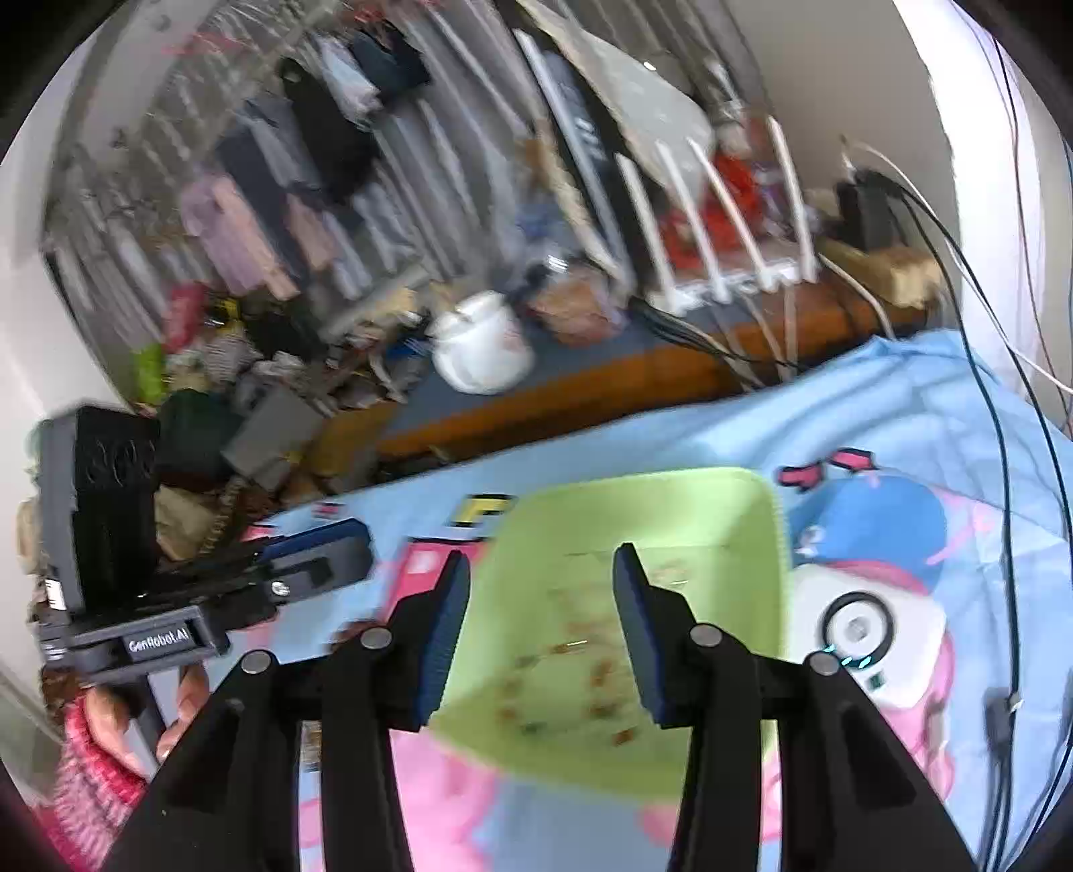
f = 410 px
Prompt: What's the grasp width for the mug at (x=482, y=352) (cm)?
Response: About 10.0 cm

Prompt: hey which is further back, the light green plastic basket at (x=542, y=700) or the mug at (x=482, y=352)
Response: The mug

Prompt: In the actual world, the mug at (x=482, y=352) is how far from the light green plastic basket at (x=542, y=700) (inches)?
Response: About 12.8 in

